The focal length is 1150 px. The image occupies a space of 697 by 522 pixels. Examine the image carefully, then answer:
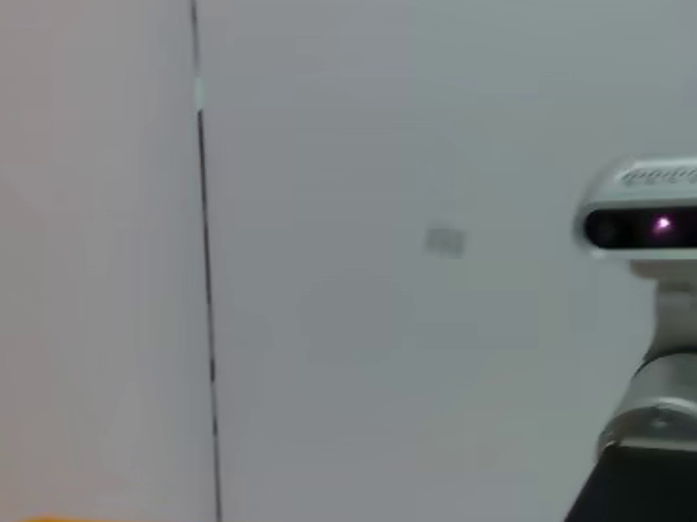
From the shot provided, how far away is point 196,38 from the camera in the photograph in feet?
3.06

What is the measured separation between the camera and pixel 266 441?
943 mm

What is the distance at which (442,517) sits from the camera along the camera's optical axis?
0.90 meters

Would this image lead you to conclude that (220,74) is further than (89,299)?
Yes

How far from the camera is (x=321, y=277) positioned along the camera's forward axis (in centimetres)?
92.0

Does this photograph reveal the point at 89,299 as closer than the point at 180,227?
Yes

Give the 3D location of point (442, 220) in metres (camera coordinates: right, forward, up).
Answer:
(0.072, 0.888, 0.032)

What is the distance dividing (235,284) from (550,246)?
0.842 ft

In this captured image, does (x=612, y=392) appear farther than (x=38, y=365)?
Yes

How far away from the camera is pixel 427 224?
0.89m

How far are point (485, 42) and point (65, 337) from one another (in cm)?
37.3

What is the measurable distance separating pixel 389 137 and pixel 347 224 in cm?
7.6

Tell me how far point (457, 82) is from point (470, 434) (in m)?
0.27

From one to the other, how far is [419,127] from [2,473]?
395 mm

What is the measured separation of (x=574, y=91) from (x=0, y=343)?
0.44 m

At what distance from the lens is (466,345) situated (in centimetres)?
88.9

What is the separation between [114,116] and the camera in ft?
2.71

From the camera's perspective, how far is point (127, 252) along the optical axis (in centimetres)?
84.0

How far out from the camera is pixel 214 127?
934mm

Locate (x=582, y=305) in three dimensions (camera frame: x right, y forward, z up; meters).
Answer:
(0.176, 0.860, -0.033)

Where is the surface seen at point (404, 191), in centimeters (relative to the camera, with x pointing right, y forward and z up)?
(4.3, 89.5, 5.4)
